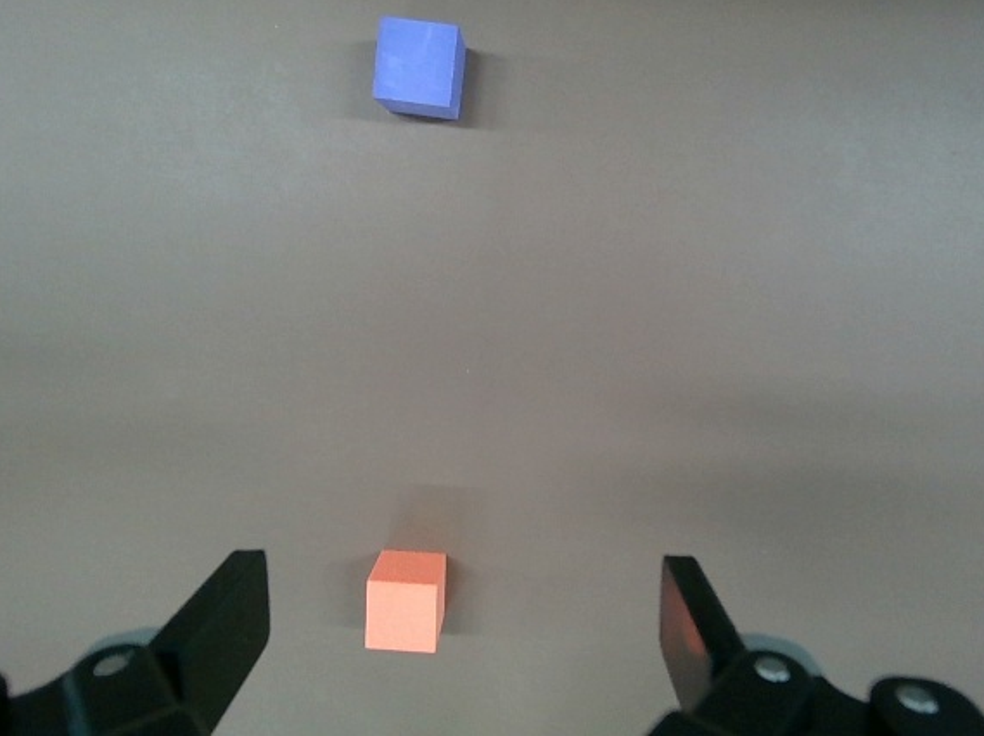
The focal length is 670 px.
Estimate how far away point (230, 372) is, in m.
0.602
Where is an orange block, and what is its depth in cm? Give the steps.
Location: (408, 579)
Edge pixels: (402, 649), (408, 551)
Span in pixels = √((408 - 402)² + (649 - 551)²) = 98 px
True span ≈ 8.2 cm
Distance = focal length × true span / span in pixels = 670 × 8.2 / 98 = 56.1 cm
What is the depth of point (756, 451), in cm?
60.2
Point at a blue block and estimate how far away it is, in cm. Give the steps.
Location: (419, 54)
Edge pixels: (414, 114), (424, 21)
Span in pixels = √((424 - 414)² + (114 - 21)²) = 94 px
True span ≈ 6.8 cm
Distance = focal length × true span / span in pixels = 670 × 6.8 / 94 = 48.5 cm
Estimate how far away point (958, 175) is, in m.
0.565
